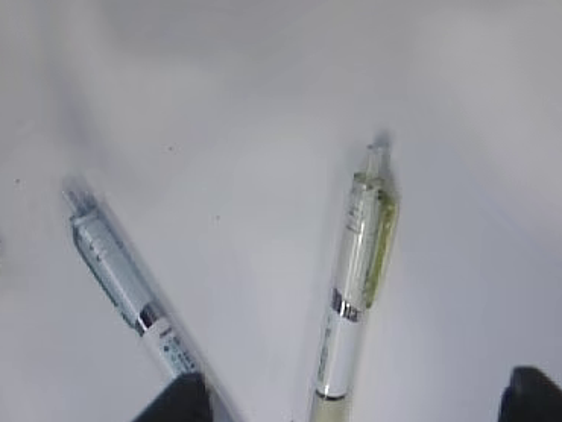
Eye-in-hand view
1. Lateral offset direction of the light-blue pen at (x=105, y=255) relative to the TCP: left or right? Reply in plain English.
To grasp the light-blue pen at (x=105, y=255), the jaws have to slide left.
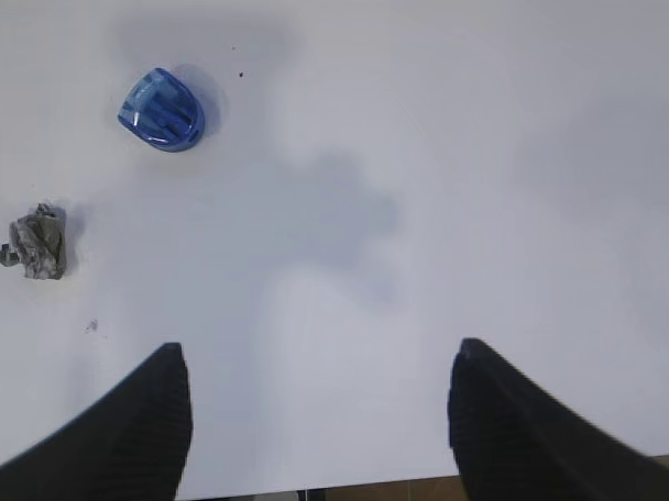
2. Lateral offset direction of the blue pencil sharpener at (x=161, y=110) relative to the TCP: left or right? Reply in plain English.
To grasp the blue pencil sharpener at (x=161, y=110), the jaws have to slide left.
